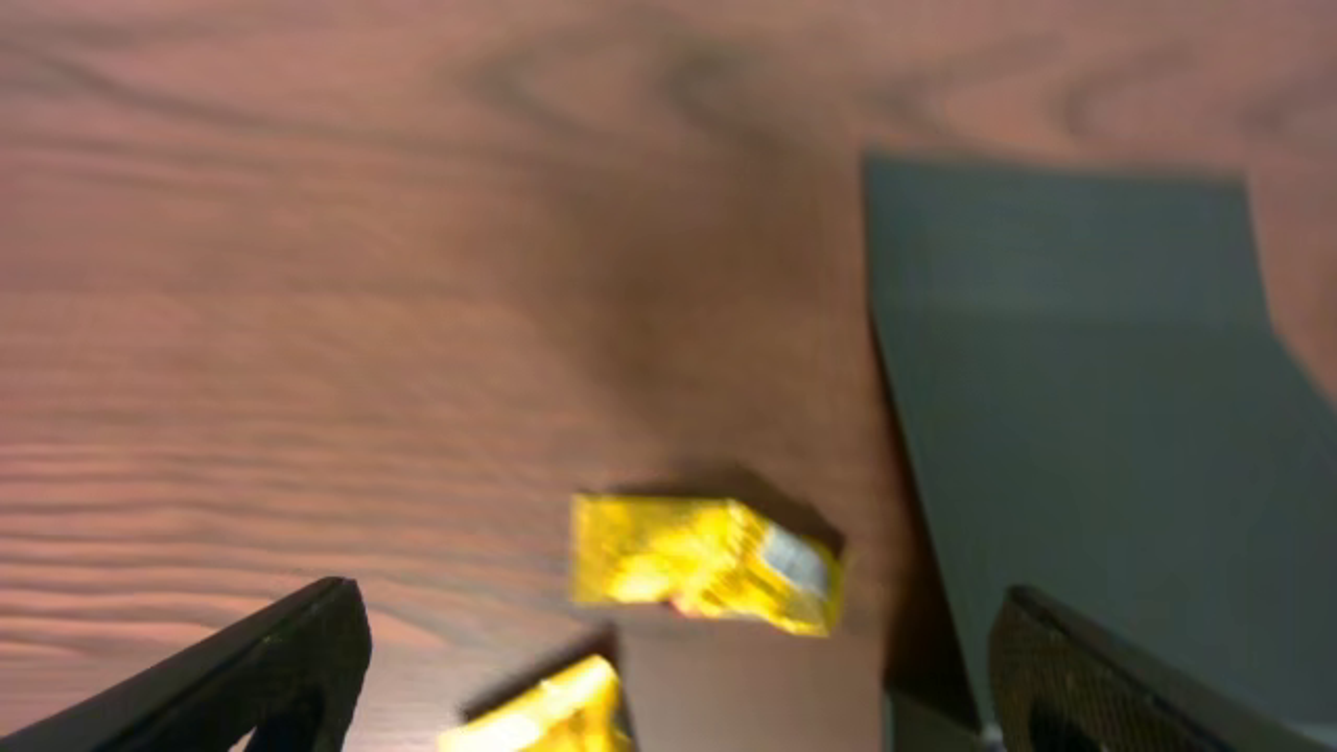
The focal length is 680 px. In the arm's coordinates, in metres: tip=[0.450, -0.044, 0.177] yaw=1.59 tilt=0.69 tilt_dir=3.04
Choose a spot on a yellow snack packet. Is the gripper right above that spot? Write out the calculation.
Yellow snack packet: pixel (694, 554)
Going straight down, the gripper lands at: (626, 566)
Gap right in the picture ≈ 0.025 m
Gap up in the picture ≈ 0.004 m
Picture right, in the arm's axes = (cos(yaw), sin(yaw)) = (cos(1.59), sin(1.59)) = (-0.019, 1.000)
Picture up, in the arm's axes = (-sin(yaw), cos(yaw)) = (-1.000, -0.019)
Move = gap right * picture right + gap up * picture up = 0.025 * (-0.019, 1.000) + 0.004 * (-1.000, -0.019) = (-0.004, 0.025) m
Goal = tip + move = (0.450, -0.044) + (-0.004, 0.025) = (0.446, -0.019) m
Length of the move = sqrt((-0.004)^2 + 0.025^2) = 0.025 m
Lined up (within 0.02 m)? 0.025 >= 0.02, so no
